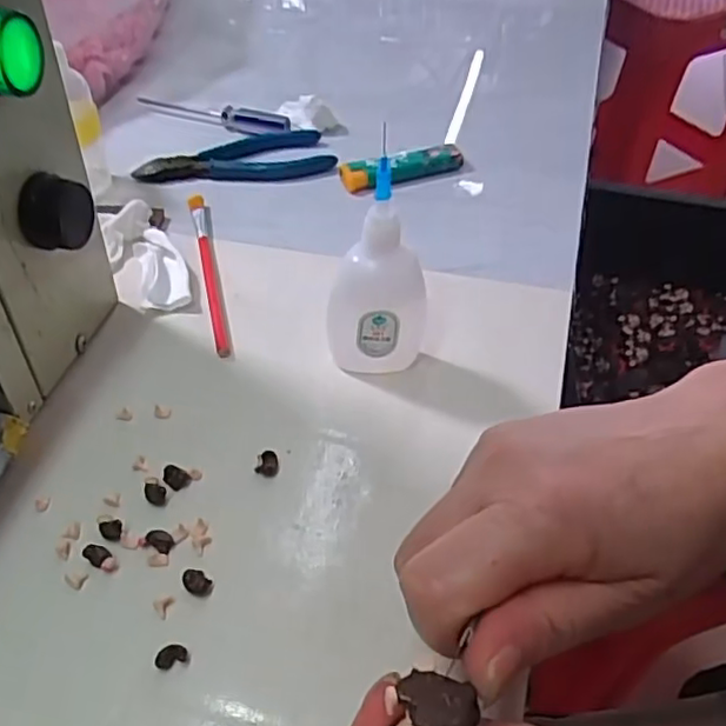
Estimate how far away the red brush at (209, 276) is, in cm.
41.1
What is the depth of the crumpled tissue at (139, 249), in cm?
41.0
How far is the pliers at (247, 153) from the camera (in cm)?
48.3
